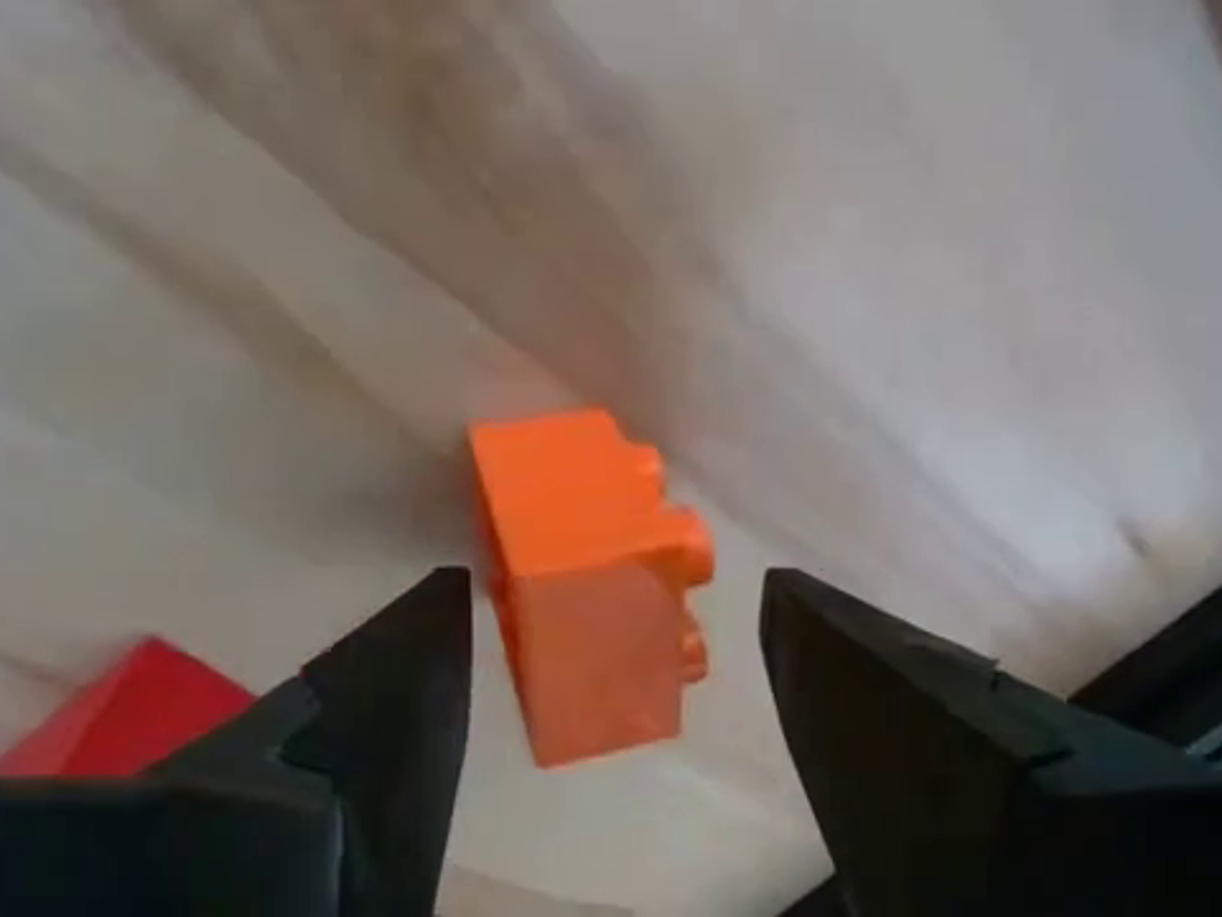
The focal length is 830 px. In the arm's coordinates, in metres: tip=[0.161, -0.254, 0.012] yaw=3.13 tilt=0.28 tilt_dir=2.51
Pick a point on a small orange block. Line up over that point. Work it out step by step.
Small orange block: at (574, 551)
Where the gripper would land: (628, 603)
Error right in the image ≈ -0.010 m
Error up in the image ≈ 0.016 m
Image right, in the arm's axes = (cos(yaw), sin(yaw)) = (cos(3.13), sin(3.13)) = (-1.000, 0.012)
Image up, in the arm's axes = (-sin(yaw), cos(yaw)) = (-0.012, -1.000)
Move = error right × image right + error up × image up = -0.010 × (-1.000, 0.012) + 0.016 × (-0.012, -1.000) = (0.010, -0.016) m
Target = tip + move = (0.161, -0.254) + (0.010, -0.016) = (0.171, -0.270) m
Length of the move = √(0.010² + (-0.016)²) = 0.019 m
Lined up before moving (within 0.02 m)? 0.019 < 0.02, so yes
